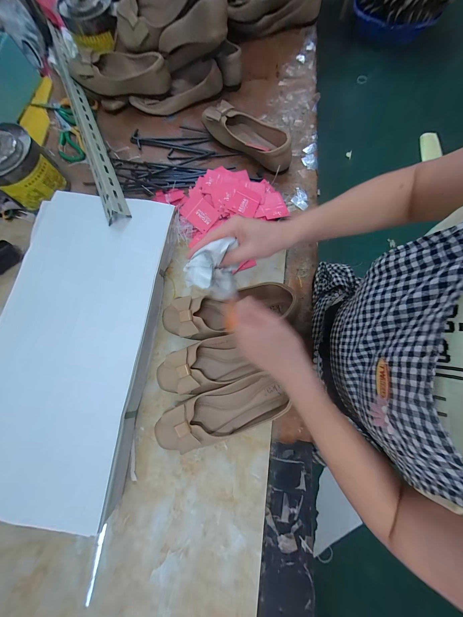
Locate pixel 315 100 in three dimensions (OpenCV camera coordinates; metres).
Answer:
(0.236, -0.586, 0.599)

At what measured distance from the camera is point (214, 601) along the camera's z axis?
334 millimetres

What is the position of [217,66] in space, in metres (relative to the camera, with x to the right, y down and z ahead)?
(-0.036, -0.629, 0.551)

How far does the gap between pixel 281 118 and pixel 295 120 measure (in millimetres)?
38

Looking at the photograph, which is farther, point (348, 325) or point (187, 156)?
point (187, 156)

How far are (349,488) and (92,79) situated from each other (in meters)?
0.981

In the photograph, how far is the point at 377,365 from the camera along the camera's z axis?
22.9 cm

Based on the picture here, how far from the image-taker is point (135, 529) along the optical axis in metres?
0.359

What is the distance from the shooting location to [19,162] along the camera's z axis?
44.2 cm

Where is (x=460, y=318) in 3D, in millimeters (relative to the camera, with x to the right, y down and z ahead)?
(192, 9, 178)

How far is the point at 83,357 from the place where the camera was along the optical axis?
437mm

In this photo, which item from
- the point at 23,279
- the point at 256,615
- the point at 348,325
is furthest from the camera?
the point at 23,279

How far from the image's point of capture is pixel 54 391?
15.43 inches

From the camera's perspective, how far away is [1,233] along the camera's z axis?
19.60 inches

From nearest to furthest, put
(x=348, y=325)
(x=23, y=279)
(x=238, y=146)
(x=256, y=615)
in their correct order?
(x=348, y=325) < (x=256, y=615) < (x=23, y=279) < (x=238, y=146)

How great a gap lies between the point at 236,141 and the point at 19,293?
57.7cm

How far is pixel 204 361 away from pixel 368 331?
0.273 metres

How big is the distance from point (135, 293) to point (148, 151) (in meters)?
0.380

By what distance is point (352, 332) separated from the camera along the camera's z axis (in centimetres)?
28.7

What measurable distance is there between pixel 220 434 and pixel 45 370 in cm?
34.8

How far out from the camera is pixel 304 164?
542 mm

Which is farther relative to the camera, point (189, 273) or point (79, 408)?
point (79, 408)

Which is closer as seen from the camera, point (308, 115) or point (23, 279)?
point (23, 279)
